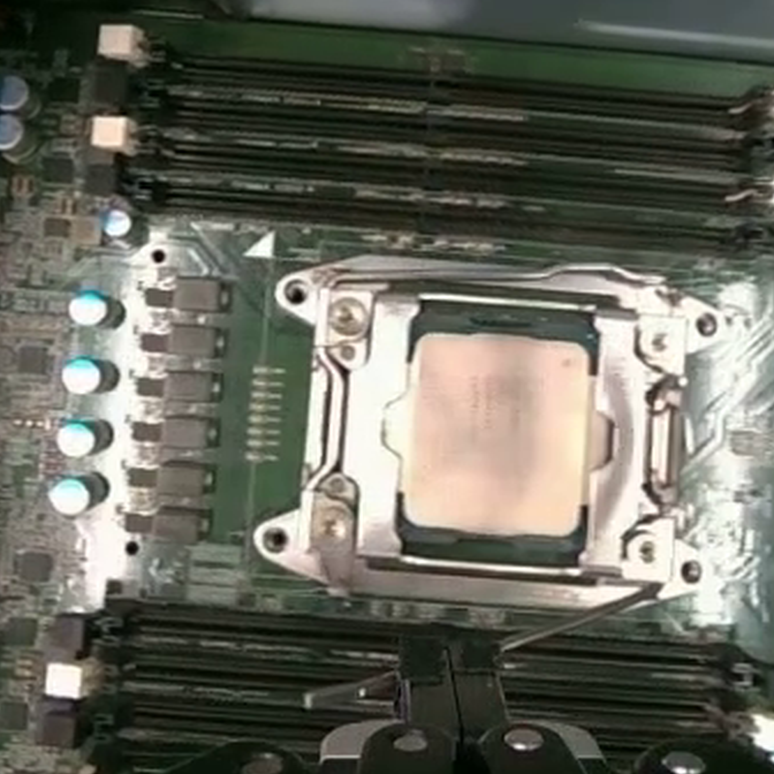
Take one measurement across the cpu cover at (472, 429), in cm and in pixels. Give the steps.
Real size ≈ 8.3 cm
Edges: (309, 414), (683, 450)
Size in pixels = √((683 − 309)² + (450 − 414)²) = 376 px
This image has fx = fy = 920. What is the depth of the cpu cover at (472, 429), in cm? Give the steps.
Depth = focal length × real size ÷ size in pixels = 920 × 8.3 ÷ 376 = 20.3 cm
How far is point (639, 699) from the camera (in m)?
0.201
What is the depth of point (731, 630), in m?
0.206
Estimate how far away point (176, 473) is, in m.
0.199
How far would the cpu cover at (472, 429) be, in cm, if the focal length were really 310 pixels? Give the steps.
Depth = focal length × real size ÷ size in pixels = 310 × 8.3 ÷ 376 = 6.8 cm
